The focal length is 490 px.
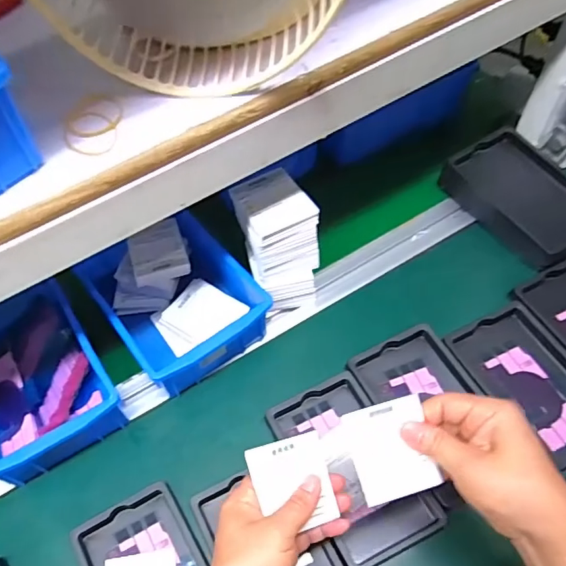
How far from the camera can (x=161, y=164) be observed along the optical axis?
0.34m

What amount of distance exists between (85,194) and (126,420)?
0.740 feet

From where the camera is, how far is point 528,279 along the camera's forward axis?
1.745ft

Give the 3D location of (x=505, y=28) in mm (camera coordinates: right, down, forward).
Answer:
(174, -195, 450)

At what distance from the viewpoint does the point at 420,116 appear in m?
0.67

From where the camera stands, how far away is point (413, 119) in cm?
67.2

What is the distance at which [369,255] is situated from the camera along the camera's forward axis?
0.56m

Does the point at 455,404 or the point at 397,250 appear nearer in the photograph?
the point at 455,404

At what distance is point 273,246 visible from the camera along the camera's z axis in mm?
457

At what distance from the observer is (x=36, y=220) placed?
1.007ft

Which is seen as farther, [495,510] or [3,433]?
[3,433]

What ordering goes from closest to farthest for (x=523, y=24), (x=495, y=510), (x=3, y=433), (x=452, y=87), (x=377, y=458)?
(x=495, y=510)
(x=377, y=458)
(x=3, y=433)
(x=523, y=24)
(x=452, y=87)

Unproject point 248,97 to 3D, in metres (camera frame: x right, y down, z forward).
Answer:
(-0.025, -0.118, 0.353)

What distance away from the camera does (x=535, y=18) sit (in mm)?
470

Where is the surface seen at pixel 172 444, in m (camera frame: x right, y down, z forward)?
(-0.106, 0.157, 0.443)

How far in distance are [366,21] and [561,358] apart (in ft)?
1.12

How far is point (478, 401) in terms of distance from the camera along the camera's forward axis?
0.33 m

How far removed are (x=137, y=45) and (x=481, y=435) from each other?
0.35 meters

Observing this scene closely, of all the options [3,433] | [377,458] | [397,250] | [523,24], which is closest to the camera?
[377,458]

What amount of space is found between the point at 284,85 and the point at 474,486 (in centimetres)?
29.6

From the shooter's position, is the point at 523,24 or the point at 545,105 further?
the point at 545,105

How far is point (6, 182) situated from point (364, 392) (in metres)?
0.33

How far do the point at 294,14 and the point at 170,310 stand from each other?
10.59 inches
